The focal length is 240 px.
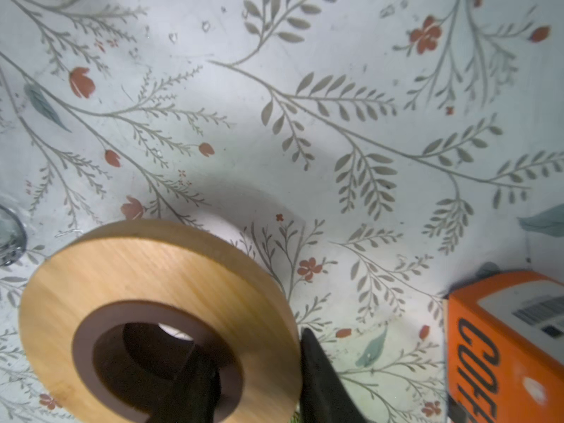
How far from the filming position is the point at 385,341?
0.510ft

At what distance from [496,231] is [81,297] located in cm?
19.4

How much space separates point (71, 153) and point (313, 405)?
136 millimetres

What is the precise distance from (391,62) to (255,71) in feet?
0.199

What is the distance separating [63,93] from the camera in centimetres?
9.4

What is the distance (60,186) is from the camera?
104mm

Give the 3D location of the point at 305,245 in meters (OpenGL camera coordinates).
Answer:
(0.011, -0.017, -0.130)

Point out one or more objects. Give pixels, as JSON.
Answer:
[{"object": "wooden ring", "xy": [152, 270]}]

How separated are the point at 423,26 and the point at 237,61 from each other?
3.20 inches

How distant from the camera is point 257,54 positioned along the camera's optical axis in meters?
0.100

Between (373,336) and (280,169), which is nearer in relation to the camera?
(280,169)

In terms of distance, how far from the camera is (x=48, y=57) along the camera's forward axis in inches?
3.52

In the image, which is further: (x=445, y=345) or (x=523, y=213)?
(x=445, y=345)

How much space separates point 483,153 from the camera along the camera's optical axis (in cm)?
12.7

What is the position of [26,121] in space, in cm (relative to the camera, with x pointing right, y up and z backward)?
(-11.5, 3.8, -9.5)

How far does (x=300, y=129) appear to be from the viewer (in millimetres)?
112

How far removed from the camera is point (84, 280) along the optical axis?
0.221 feet

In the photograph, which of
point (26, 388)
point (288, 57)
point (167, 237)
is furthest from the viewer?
point (26, 388)
